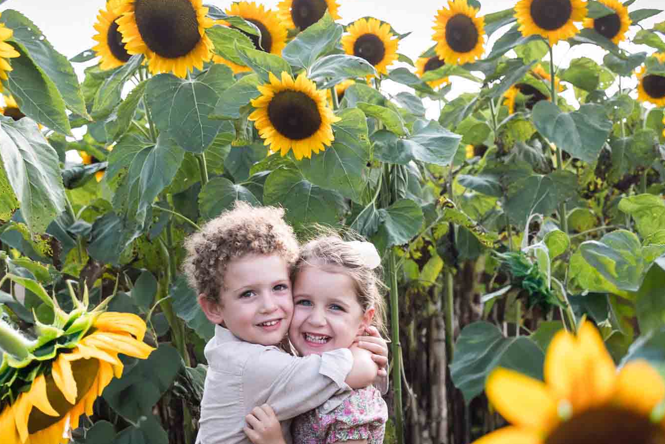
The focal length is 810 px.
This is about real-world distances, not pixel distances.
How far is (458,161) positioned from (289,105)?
103 centimetres

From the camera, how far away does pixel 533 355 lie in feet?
3.35

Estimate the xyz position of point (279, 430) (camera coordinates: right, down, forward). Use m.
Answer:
(-0.07, 0.29, 1.13)

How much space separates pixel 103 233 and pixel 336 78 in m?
0.55

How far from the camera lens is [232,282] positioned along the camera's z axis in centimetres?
122

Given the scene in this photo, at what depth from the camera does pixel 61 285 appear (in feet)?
5.58

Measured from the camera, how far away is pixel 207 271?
1.27 m

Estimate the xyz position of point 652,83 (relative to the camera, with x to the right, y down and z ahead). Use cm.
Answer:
(96, -42, 252)

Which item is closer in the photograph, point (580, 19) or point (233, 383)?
point (233, 383)

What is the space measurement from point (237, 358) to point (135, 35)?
72 centimetres

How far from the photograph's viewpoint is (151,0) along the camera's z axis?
1554mm

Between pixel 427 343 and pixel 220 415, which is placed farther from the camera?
pixel 427 343

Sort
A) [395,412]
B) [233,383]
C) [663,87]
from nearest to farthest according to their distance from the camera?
[233,383] < [395,412] < [663,87]

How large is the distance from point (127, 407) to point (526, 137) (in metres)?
1.39

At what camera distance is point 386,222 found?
5.30 ft

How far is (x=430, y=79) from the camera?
2540 millimetres

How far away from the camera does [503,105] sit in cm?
268

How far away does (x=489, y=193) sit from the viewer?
201 cm

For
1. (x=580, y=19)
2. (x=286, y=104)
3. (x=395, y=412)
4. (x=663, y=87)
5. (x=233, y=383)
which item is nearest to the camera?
(x=233, y=383)

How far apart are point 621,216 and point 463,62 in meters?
0.67

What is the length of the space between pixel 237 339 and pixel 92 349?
60cm

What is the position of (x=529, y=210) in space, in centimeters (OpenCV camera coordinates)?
(46, -3, 195)
